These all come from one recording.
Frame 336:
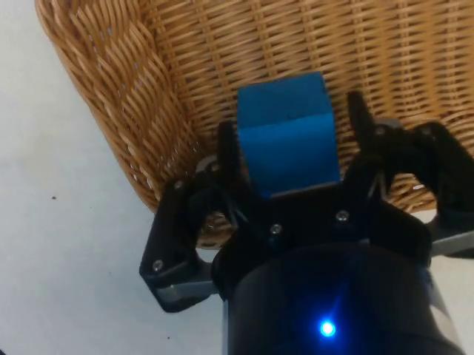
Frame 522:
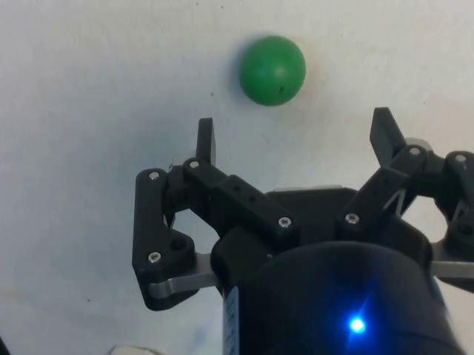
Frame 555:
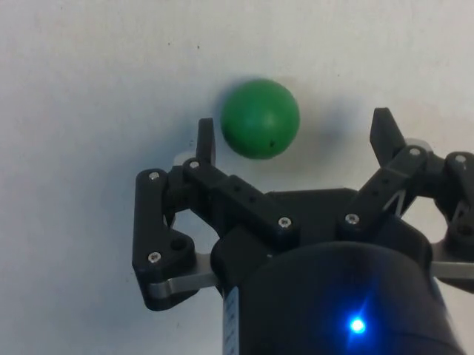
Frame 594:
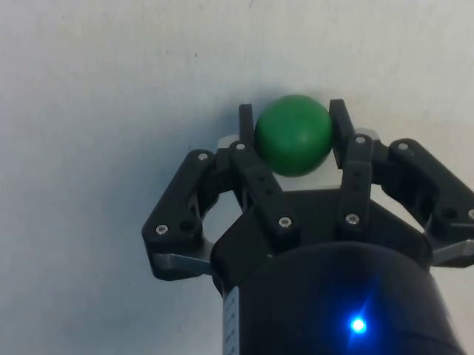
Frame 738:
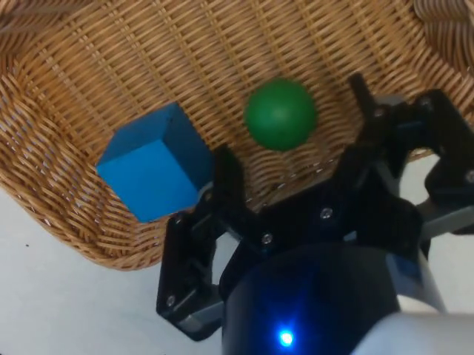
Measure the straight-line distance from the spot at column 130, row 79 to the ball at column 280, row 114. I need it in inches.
4.1 inches
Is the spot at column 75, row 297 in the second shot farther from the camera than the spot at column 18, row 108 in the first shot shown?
yes
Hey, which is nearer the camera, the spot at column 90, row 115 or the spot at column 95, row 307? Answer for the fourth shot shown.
the spot at column 90, row 115
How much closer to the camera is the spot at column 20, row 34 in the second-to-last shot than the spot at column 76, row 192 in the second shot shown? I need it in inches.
6.0 inches
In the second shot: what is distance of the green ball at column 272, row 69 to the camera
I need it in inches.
11.0 inches
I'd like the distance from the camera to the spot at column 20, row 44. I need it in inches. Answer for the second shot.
12.2 inches
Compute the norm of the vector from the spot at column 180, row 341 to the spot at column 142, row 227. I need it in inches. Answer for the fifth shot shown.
7.3 inches
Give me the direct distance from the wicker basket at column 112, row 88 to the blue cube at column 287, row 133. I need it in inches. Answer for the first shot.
3.6 inches
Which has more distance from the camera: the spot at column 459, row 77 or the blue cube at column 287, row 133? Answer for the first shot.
the spot at column 459, row 77
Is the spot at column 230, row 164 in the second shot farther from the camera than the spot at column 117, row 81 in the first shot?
yes
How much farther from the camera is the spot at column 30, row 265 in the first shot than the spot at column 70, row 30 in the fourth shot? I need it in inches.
5.8 inches
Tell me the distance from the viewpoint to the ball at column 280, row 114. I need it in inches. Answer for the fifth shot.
10.4 inches
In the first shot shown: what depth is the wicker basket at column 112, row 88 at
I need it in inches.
9.0 inches
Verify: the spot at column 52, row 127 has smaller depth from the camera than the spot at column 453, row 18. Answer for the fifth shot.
no
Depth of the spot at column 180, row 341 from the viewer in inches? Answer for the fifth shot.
18.5 inches
